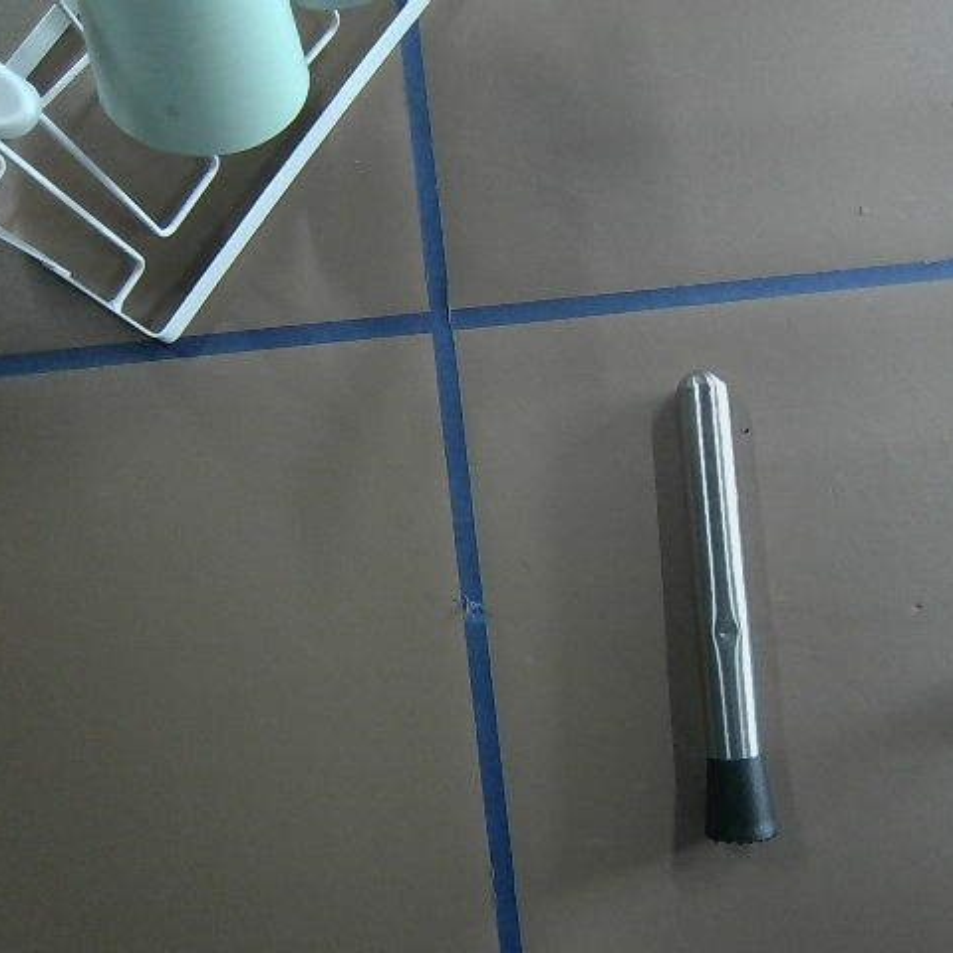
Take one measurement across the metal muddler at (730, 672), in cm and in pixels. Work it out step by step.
True size ≈ 20.5 cm
Edge pixels: (711, 375), (741, 842)
Size in the image = √((741 - 711)² + (842 - 375)²) = 468 px
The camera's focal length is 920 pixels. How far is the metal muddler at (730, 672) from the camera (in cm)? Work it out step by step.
Distance = focal length · true size / size in the image = 920 · 20.5 / 468 = 40.3 cm
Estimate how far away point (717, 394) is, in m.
0.42
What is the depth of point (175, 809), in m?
0.41
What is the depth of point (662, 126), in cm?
44.2
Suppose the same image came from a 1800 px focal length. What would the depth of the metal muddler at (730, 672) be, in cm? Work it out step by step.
Distance = focal length · true size / size in the image = 1800 · 20.5 / 468 = 78.8 cm
